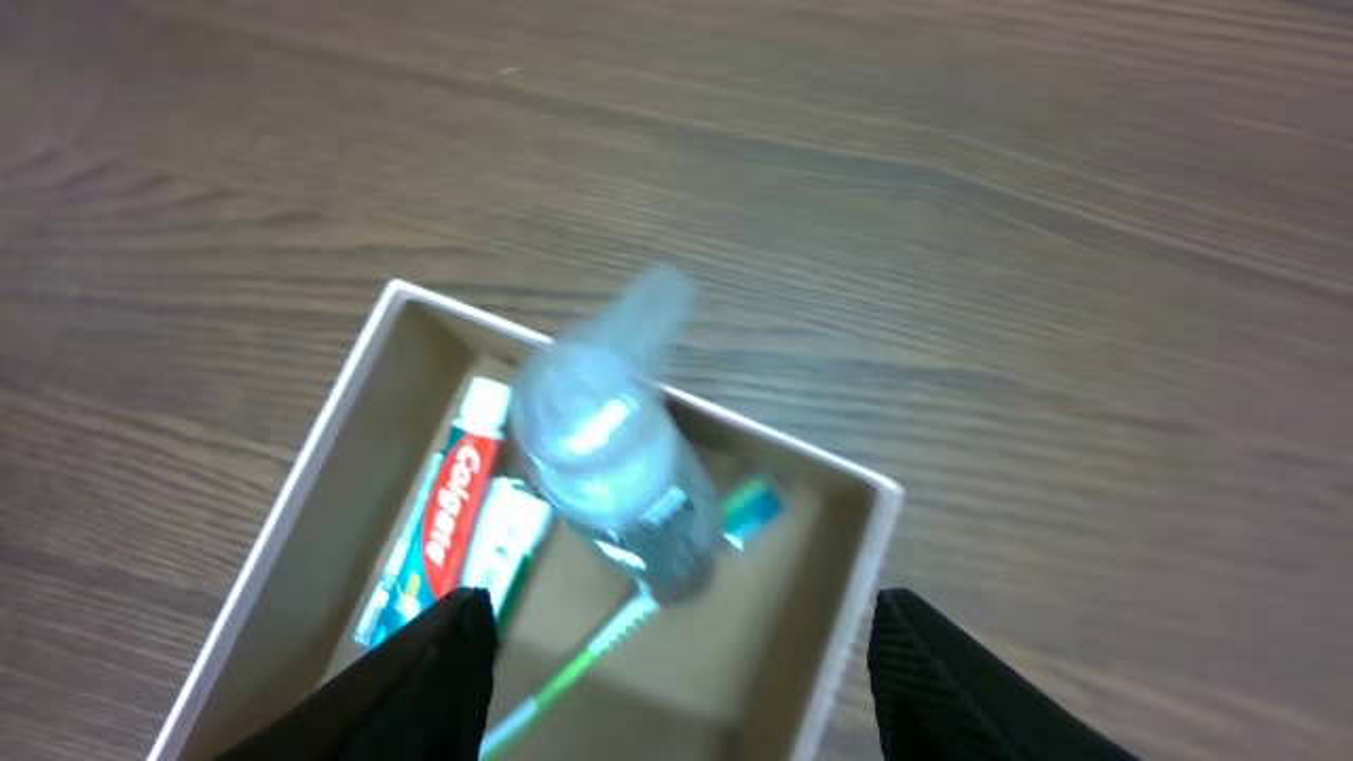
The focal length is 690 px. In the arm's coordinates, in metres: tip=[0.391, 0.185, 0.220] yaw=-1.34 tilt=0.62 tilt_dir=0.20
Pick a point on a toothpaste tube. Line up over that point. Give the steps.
Toothpaste tube: pixel (425, 563)
Going straight down, the gripper lands at: (661, 563)
Error right in the picture ≈ -0.094 m
Error up in the picture ≈ -0.005 m
Picture right, in the arm's axes = (cos(yaw), sin(yaw)) = (cos(-1.34), sin(-1.34)) = (0.229, -0.973)
Picture up, in the arm's axes = (-sin(yaw), cos(yaw)) = (0.973, 0.229)
Move = error right × picture right + error up × picture up = -0.094 × (0.229, -0.973) + (-0.005) × (0.973, 0.229) = (-0.026, 0.090) m
Target = tip + move = (0.391, 0.185) + (-0.026, 0.090) = (0.365, 0.275) m
Distance to move = √((-0.026)² + 0.090²) = 0.094 m
Already lined up (within 0.02 m)? 0.094 ≥ 0.02, so no
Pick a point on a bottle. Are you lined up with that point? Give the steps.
Bottle: pixel (622, 478)
Going straight down, the gripper lands at: (661, 563)
Error right in the picture ≈ -0.012 m
Error up in the picture ≈ 0.025 m
Picture right, in the arm's axes = (cos(yaw), sin(yaw)) = (cos(-1.34), sin(-1.34)) = (0.229, -0.973)
Picture up, in the arm's axes = (-sin(yaw), cos(yaw)) = (0.973, 0.229)
Move = error right × picture right + error up × picture up = -0.012 × (0.229, -0.973) + 0.025 × (0.973, 0.229) = (0.022, 0.017) m
Target = tip + move = (0.391, 0.185) + (0.022, 0.017) = (0.413, 0.202) m
Distance to move = √(0.022² + 0.017²) = 0.028 m
Lined up (within 0.02 m)? 0.028 ≥ 0.02, so no
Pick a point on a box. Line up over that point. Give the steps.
Box: pixel (715, 688)
Going straight down, the gripper lands at: (661, 563)
Error right in the picture ≈ 0.026 m
Error up in the picture ≈ -0.061 m
Picture right, in the arm's axes = (cos(yaw), sin(yaw)) = (cos(-1.34), sin(-1.34)) = (0.229, -0.973)
Picture up, in the arm's axes = (-sin(yaw), cos(yaw)) = (0.973, 0.229)
Move = error right × picture right + error up × picture up = 0.026 × (0.229, -0.973) + (-0.061) × (0.973, 0.229) = (-0.053, -0.039) m
Target = tip + move = (0.391, 0.185) + (-0.053, -0.039) = (0.338, 0.146) m
Distance to move = √((-0.053)² + (-0.039)²) = 0.066 m
Already lined up (within 0.02 m)? 0.066 ≥ 0.02, so no
